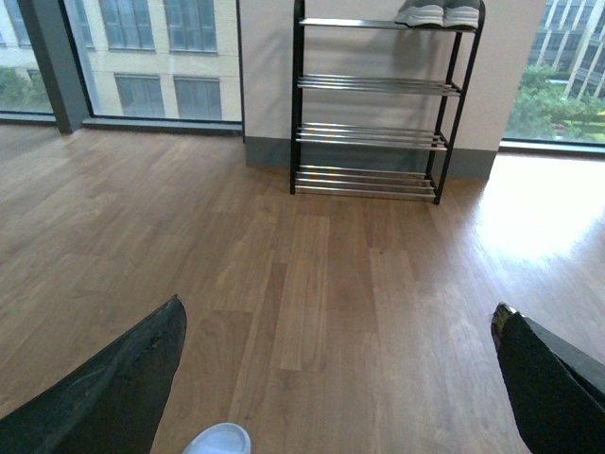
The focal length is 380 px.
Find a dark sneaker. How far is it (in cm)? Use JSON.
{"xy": [417, 13], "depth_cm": 97.5}
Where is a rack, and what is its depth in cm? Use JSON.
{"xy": [307, 179], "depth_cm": 137.1}
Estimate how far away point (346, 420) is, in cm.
60.1
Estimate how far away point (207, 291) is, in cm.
84.0
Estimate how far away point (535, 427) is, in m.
0.08
